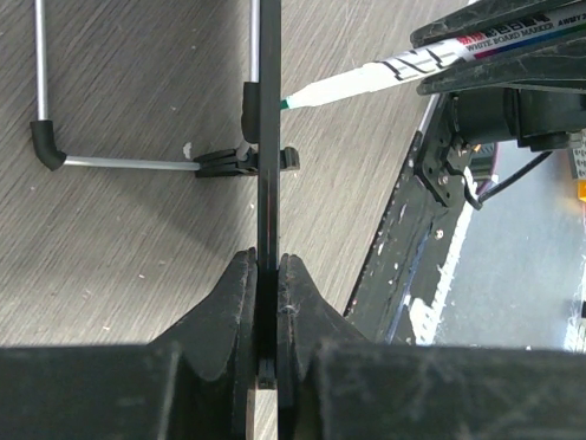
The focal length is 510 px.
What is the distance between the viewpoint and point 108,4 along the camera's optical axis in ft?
0.928

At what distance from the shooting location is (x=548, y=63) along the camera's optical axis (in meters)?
0.158

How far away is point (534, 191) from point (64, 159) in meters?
0.641

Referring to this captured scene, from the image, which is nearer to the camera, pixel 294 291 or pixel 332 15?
pixel 294 291

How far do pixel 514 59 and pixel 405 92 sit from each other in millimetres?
346

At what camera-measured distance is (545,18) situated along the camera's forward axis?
165mm

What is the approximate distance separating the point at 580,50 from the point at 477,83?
31 mm

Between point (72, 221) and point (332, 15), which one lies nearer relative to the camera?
point (72, 221)

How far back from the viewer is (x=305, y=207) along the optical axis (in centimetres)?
39.5

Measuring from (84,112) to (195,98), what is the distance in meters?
0.076

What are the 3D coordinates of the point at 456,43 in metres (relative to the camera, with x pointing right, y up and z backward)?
(0.056, 0.060, -0.174)

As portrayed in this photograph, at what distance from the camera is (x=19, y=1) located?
249 mm

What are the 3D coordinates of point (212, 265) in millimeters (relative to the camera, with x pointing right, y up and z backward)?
(-53, -29, -331)

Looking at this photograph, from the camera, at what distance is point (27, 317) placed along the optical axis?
0.250m

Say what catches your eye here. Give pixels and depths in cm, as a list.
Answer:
- marker (433, 52): 17.4 cm

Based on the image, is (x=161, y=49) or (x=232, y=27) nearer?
(x=161, y=49)

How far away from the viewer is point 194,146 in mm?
323

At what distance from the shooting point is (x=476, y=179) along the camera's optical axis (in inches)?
23.24
